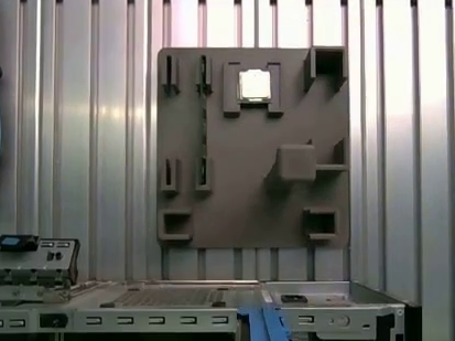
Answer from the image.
Could you tell me the width of the small silver chip at (253, 81)? Answer: 3.4 cm
So how far away from us is the small silver chip at (253, 81) in this picture? Answer: 45.9 cm
